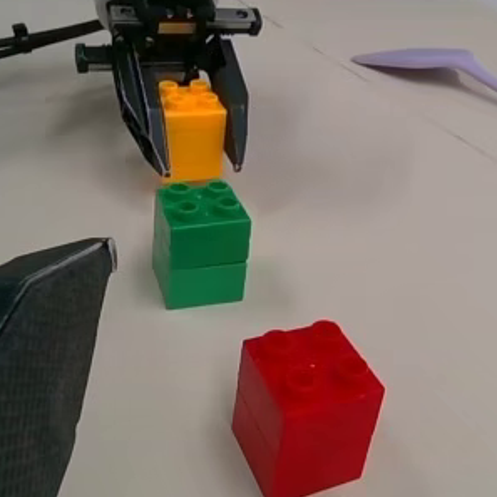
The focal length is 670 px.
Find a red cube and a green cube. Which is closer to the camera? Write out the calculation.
Red cube: pixel (310, 395), depth ≈ 17.6 cm
Green cube: pixel (199, 220), depth ≈ 24.3 cm
Compare the depths: 17.6 < 24.3
Answer: red cube
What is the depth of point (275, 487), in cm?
18.2
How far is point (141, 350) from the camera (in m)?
0.23
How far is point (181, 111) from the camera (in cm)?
29.9
